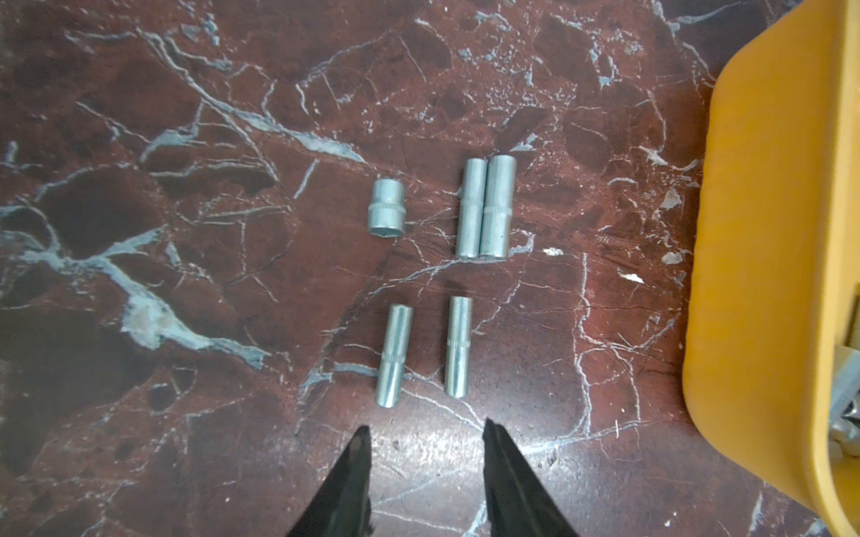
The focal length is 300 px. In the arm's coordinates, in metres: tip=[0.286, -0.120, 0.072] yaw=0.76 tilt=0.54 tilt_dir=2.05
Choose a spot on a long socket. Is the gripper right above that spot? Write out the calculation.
Long socket: at (392, 364)
Spot straight below the gripper: (410, 378)
Gap right in the image ~ -0.010 m
Gap up in the image ~ 0.010 m
Image right, in the arm's axes = (cos(yaw), sin(yaw)) = (cos(0.76), sin(0.76)) = (0.725, 0.689)
Image up, in the arm's axes = (-sin(yaw), cos(yaw)) = (-0.689, 0.725)
Move = gap right * image right + gap up * image up = -0.010 * (0.725, 0.689) + 0.010 * (-0.689, 0.725) = (-0.014, 0.000) m
Goal = tip + move = (0.286, -0.120) + (-0.014, 0.000) = (0.272, -0.120) m
Distance to move = sqrt((-0.014)**2 + 0.000**2) = 0.014 m
Lined up (within 0.02 m)? 0.014 < 0.02, so yes
